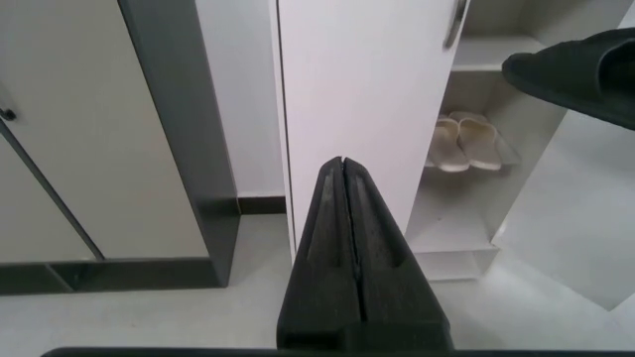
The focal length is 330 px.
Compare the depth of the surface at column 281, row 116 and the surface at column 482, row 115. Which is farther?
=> the surface at column 482, row 115
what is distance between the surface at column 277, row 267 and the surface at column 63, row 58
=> 66.4 centimetres
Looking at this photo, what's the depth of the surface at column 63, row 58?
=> 44.8 centimetres
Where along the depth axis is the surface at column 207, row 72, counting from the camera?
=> 73.6 centimetres
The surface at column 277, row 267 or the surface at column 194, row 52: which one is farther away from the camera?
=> the surface at column 277, row 267
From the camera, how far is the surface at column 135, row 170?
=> 58.1 centimetres
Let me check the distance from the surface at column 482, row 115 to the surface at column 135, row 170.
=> 80.9 centimetres
